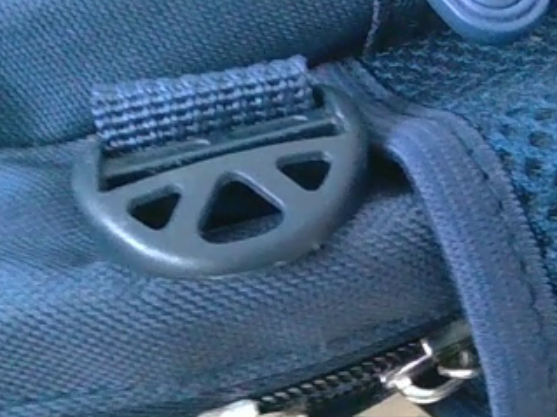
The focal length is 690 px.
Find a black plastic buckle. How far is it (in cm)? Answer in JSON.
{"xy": [247, 199], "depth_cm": 7.7}
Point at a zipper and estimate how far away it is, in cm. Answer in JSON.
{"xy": [367, 382], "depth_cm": 8.5}
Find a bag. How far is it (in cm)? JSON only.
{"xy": [158, 149], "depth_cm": 7.8}
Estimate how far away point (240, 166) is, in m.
0.08
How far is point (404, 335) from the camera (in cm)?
8.3
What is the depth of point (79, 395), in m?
0.07
